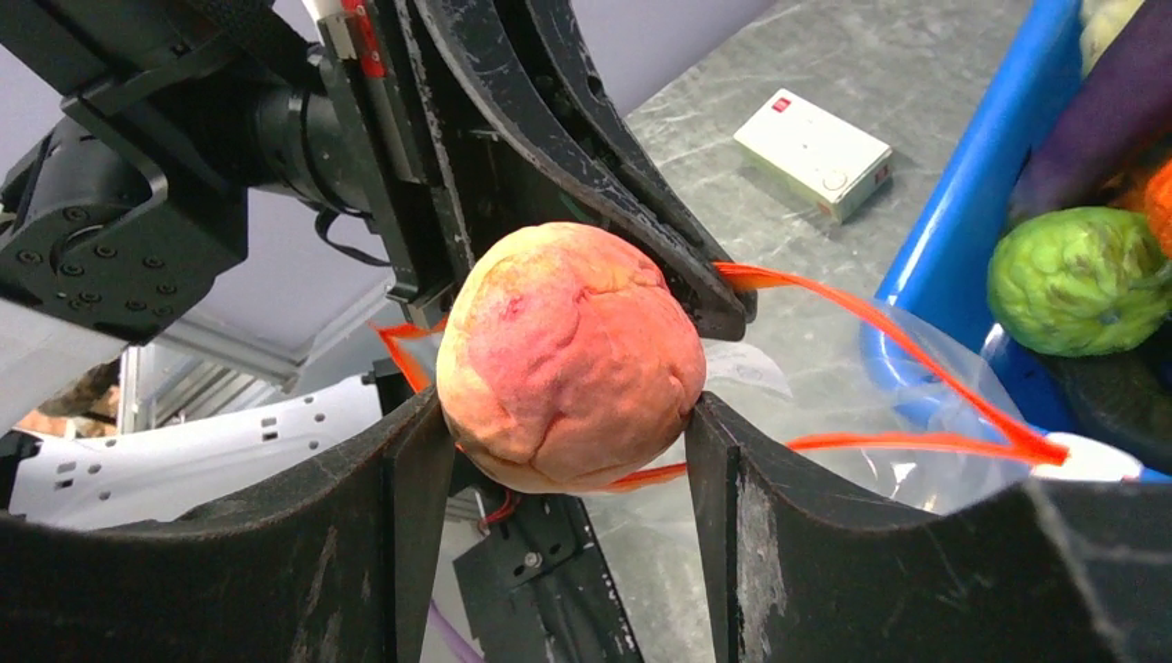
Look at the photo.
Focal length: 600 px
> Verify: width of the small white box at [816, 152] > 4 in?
No
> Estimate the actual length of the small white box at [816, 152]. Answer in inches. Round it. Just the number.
5
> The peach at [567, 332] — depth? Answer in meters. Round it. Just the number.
0.12
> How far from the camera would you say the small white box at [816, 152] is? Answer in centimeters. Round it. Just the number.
45
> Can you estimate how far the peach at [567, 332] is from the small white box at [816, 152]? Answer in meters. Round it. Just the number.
0.39
